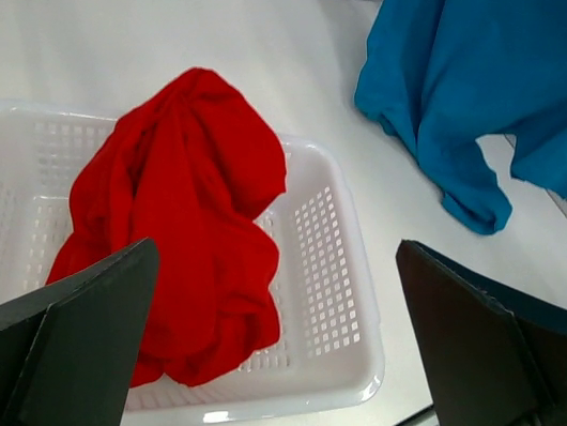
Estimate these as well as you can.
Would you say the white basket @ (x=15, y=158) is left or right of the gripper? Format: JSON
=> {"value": "left"}
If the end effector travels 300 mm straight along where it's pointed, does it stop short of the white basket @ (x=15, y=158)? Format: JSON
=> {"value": false}
